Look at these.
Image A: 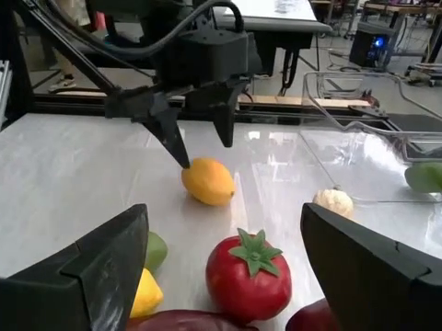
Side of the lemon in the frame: left.
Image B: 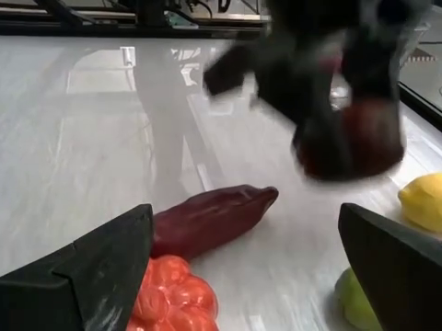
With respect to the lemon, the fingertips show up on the left side of the frame.
